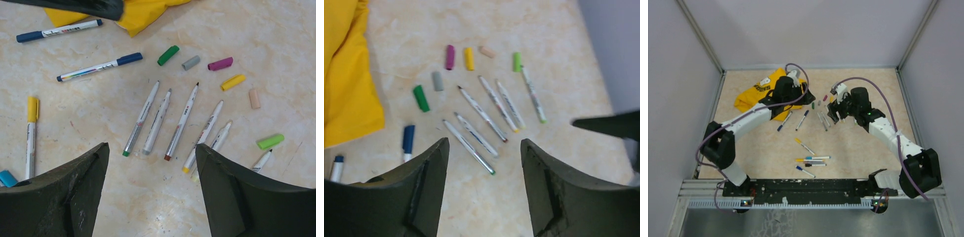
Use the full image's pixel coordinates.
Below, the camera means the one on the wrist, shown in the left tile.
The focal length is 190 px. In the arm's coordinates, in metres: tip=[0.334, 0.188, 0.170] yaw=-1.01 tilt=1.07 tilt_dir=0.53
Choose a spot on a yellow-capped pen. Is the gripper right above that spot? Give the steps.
Yellow-capped pen: at (30, 133)
Where the gripper would land: (150, 152)
Offset right in the picture ≈ -0.182 m
Offset up in the picture ≈ 0.027 m
Picture right, in the arm's axes = (cos(yaw), sin(yaw)) = (cos(-1.01), sin(-1.01)) = (0.532, -0.847)
Picture up, in the arm's axes = (-sin(yaw), cos(yaw)) = (0.847, 0.532)
Move = offset right · picture right + offset up · picture up = -0.182 · (0.532, -0.847) + 0.027 · (0.847, 0.532) = (-0.074, 0.169) m
Target = tip + move = (0.334, 0.188) + (-0.074, 0.169) = (0.260, 0.357) m
Length of the move = √((-0.074)² + 0.169²) = 0.184 m
Lined up (within 0.02 m)? 0.184 ≥ 0.02, so no
